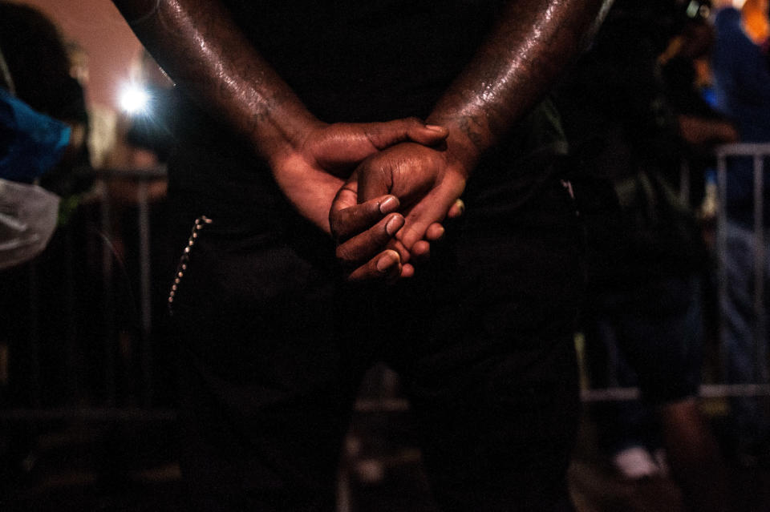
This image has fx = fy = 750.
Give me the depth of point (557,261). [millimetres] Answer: ~650 mm.
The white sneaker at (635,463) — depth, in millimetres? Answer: ~1665 mm.
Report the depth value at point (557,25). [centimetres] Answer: ~59.5 cm.
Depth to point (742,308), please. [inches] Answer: ~71.6 in.
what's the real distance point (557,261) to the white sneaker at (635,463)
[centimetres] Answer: ~118.6 cm.
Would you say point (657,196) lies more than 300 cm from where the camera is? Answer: No.
